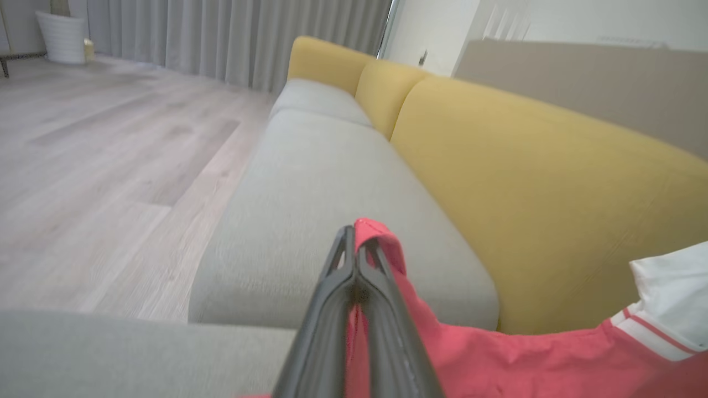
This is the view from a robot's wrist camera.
Q: distance between the spot at <285, 74> and the spot at <221, 347> (centimeters)?

342.4 cm.

Which is the closer of the two, the spot at <543, 252> or the spot at <158, 183>?

The spot at <543, 252>.

Depth estimate for the spot at <221, 347>, please. (in centimeters)

27.3 cm.

